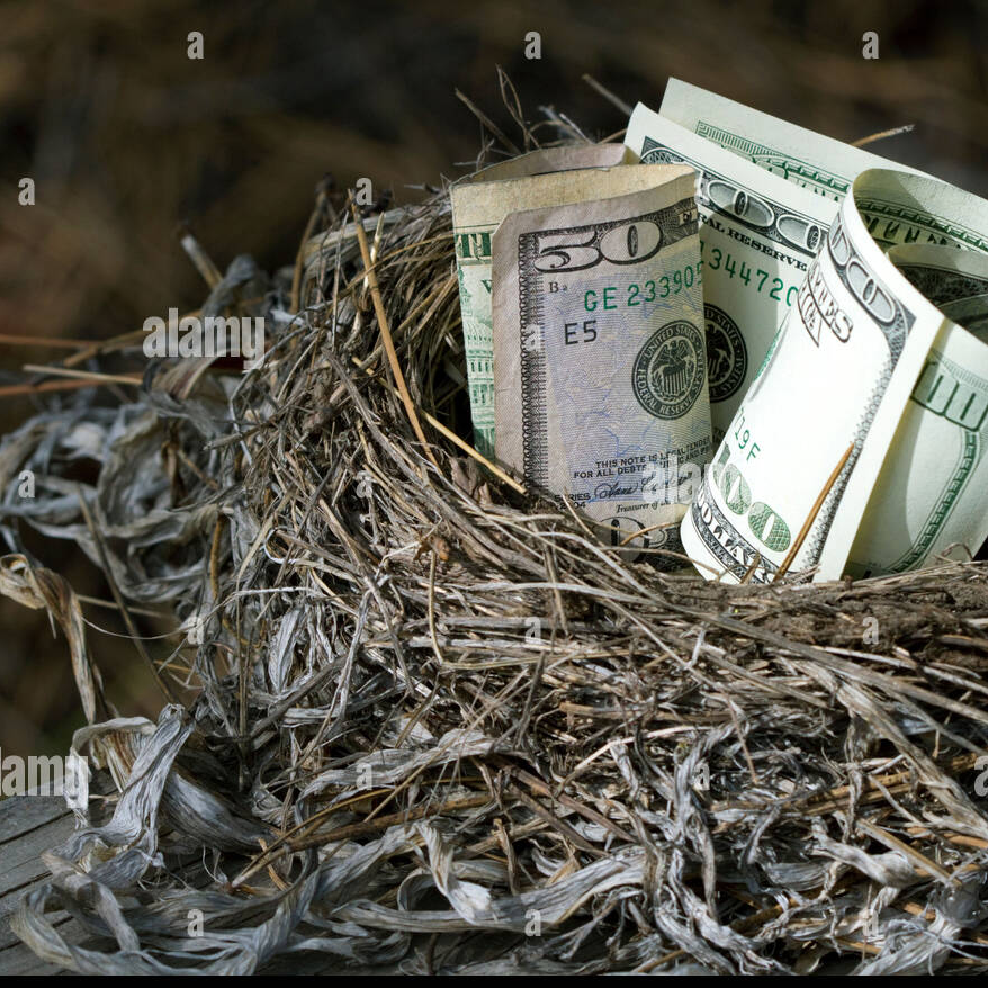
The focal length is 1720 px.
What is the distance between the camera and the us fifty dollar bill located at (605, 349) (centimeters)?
29.4
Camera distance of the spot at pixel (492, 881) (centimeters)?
25.9
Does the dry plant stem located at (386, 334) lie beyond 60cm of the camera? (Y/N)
N
